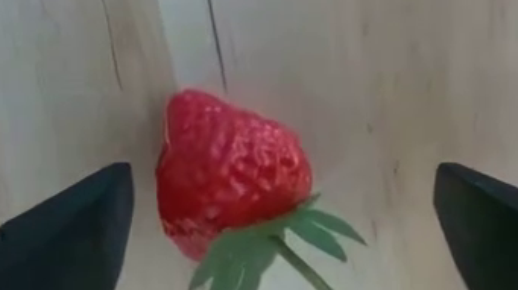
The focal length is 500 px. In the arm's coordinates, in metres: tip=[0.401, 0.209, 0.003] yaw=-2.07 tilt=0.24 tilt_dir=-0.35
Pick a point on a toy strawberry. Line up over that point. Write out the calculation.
Toy strawberry: pixel (234, 169)
Where the gripper would land: (298, 183)
Gap right in the image ≈ -0.012 m
Gap up in the image ≈ 0.009 m
Image right, in the arm's axes = (cos(yaw), sin(yaw)) = (cos(-2.07), sin(-2.07)) = (-0.479, -0.878)
Image up, in the arm's axes = (-sin(yaw), cos(yaw)) = (0.878, -0.479)
Move = gap right × image right + gap up × image up = -0.012 × (-0.479, -0.878) + 0.009 × (0.878, -0.479) = (0.014, 0.006) m
New position = tip + move = (0.401, 0.209) + (0.014, 0.006) = (0.415, 0.215) m
Length of the move = √(0.014² + 0.006²) = 0.015 m
Lined up before the move (within 0.02 m)? 0.015 < 0.02, so yes
